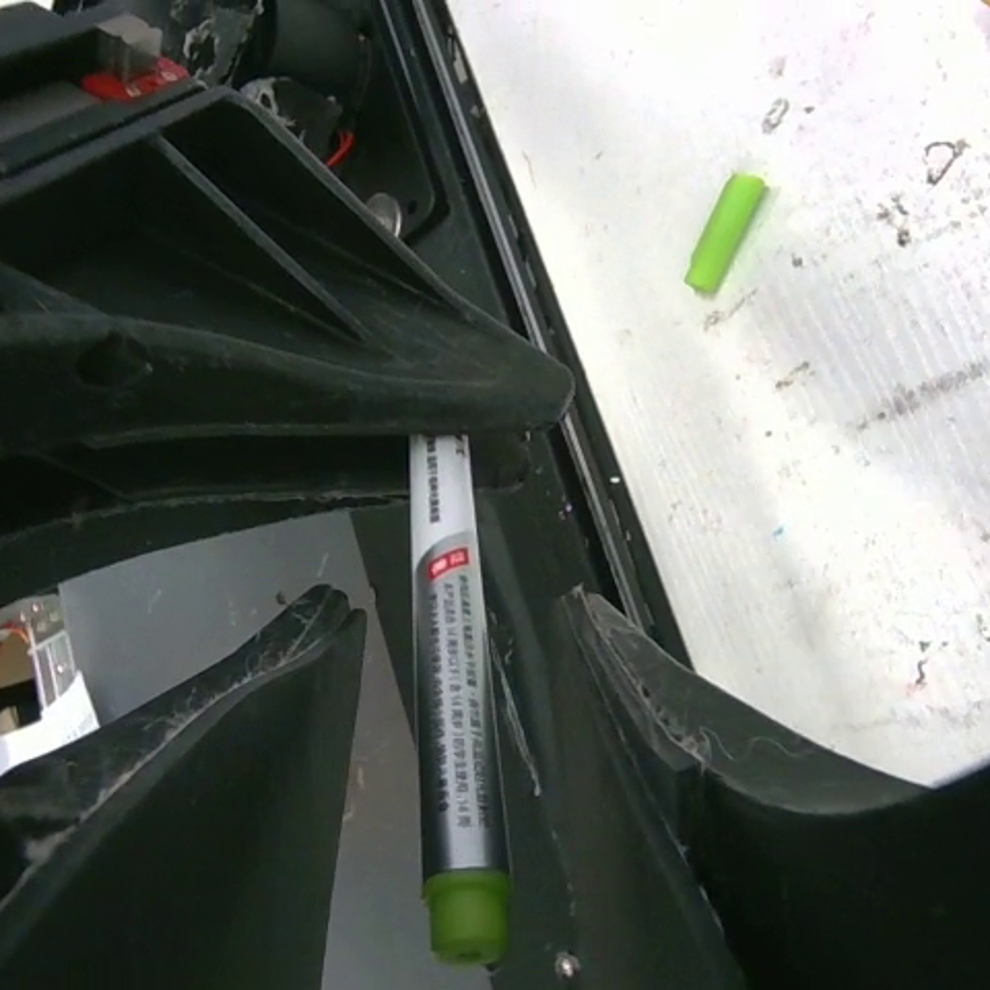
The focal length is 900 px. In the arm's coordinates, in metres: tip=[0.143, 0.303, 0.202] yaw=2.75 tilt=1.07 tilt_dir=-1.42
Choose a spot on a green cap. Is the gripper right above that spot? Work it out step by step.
Green cap: at (727, 232)
Where the gripper would land: (871, 542)
Offset right in the picture ≈ -0.048 m
Offset up in the picture ≈ 0.108 m
Picture right, in the arm's axes = (cos(yaw), sin(yaw)) = (cos(2.75), sin(2.75)) = (-0.924, 0.382)
Picture up, in the arm's axes = (-sin(yaw), cos(yaw)) = (-0.382, -0.924)
Move = offset right × picture right + offset up × picture up = -0.048 × (-0.924, 0.382) + 0.108 × (-0.382, -0.924) = (0.003, -0.118) m
New position = tip + move = (0.143, 0.303) + (0.003, -0.118) = (0.146, 0.185) m
Distance to move = √(0.003² + (-0.118)²) = 0.118 m
Lined up (within 0.02 m)? 0.118 ≥ 0.02, so no
